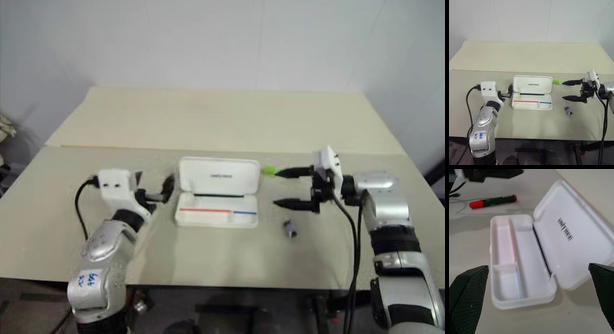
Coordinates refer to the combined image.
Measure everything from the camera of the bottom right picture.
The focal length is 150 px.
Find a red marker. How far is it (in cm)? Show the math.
Position in the image: (492, 201)
Edges: (469, 206), (516, 197)
Size in the image = sqrt((516 - 469)**2 + (206 - 197)**2) = 48 px
True size ~ 12.1 cm
Distance from the camera = focal length * true size / size in the image = 150 * 12.1 / 48 = 37.8 cm
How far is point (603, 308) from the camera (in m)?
0.083
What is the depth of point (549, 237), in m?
0.256
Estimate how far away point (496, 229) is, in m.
0.319
